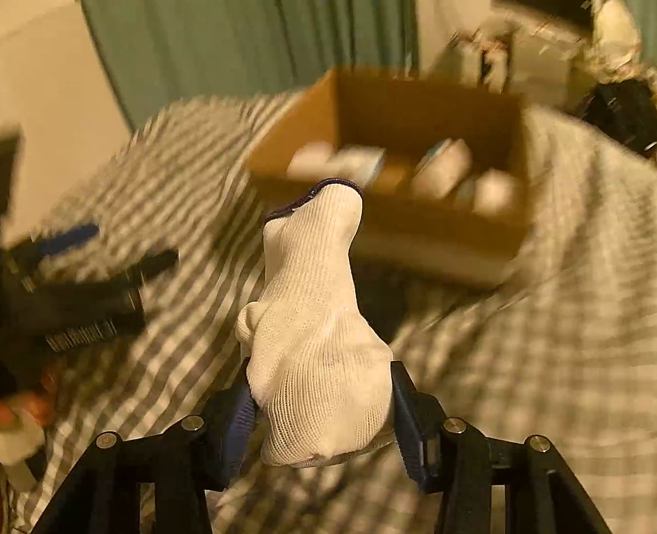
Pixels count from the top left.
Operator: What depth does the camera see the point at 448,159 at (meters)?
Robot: 0.280 meters
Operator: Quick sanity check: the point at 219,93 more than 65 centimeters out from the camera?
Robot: yes
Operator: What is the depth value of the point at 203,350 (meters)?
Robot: 0.219 meters
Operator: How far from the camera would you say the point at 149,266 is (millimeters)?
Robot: 154 millimeters
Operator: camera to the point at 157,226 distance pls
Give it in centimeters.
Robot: 28.9 centimeters
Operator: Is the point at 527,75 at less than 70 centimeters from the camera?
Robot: no
